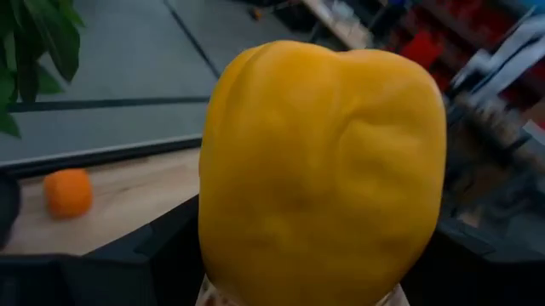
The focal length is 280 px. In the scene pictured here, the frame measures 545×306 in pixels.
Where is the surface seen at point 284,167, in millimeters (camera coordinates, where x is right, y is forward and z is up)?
(3, 69, -3)

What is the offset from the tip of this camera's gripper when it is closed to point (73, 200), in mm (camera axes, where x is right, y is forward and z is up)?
(-326, 319, -51)

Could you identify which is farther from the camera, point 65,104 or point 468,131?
point 468,131

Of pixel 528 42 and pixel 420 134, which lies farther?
pixel 528 42

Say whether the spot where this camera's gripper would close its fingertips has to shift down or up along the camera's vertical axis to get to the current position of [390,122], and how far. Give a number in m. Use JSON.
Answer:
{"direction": "up", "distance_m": 0.028}

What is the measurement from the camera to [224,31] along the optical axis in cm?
321.4

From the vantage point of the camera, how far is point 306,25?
13.804 feet

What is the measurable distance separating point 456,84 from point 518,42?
1.430ft

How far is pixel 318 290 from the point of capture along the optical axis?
0.074m

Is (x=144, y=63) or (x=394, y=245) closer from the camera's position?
(x=394, y=245)

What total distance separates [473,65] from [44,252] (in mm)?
2687

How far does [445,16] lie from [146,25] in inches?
147.55

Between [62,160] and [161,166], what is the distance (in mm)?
173

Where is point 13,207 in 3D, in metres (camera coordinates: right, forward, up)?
(-0.363, 0.380, -0.073)

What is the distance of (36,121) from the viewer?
1.493m

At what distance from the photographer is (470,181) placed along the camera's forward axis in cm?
226.5

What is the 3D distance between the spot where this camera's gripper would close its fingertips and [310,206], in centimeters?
4.0

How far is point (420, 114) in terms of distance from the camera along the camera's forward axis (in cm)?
7.1

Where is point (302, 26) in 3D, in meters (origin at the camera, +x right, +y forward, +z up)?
(0.436, 4.242, 1.990)

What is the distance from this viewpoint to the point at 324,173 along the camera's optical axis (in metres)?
0.069

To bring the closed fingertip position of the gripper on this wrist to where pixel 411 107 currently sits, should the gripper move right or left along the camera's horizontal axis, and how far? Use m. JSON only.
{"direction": "right", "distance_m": 0.025}

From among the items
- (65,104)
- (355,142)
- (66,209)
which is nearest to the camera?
(355,142)

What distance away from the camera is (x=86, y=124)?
1.631 meters

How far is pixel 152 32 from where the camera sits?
2525mm

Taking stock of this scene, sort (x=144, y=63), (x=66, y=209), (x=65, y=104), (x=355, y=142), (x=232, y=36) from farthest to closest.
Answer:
1. (x=232, y=36)
2. (x=144, y=63)
3. (x=65, y=104)
4. (x=66, y=209)
5. (x=355, y=142)

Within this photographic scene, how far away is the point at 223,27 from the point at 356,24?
59.69 inches

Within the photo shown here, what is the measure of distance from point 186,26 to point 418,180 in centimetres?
323.7
